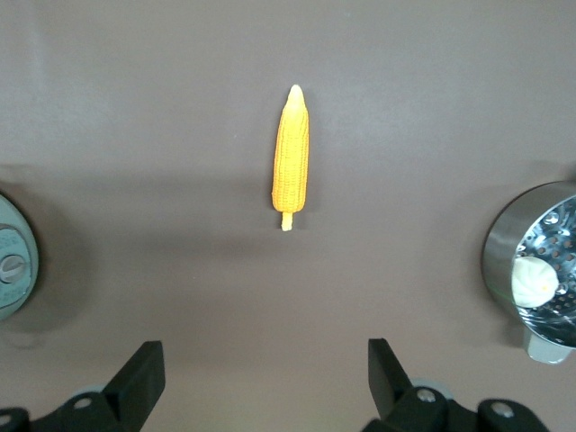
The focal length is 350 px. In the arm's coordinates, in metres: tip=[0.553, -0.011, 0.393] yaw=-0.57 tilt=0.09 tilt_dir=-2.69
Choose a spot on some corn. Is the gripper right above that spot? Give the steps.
Corn: pixel (292, 157)
Going straight down, the gripper lands at: (292, 210)
Gap right in the picture: about 0.001 m
Gap up in the picture: about 0.077 m
Picture right, in the arm's axes = (cos(yaw), sin(yaw)) = (cos(-0.57), sin(-0.57)) = (0.842, -0.540)
Picture up, in the arm's axes = (-sin(yaw), cos(yaw)) = (0.540, 0.842)
Move = gap right * picture right + gap up * picture up = 0.001 * (0.842, -0.540) + 0.077 * (0.540, 0.842) = (0.042, 0.064) m
Goal = tip + move = (0.553, -0.011) + (0.042, 0.064) = (0.595, 0.053) m
Distance to move = sqrt(0.042^2 + 0.064^2) = 0.077 m
Lined up (within 0.02 m)? 0.077 >= 0.02, so no
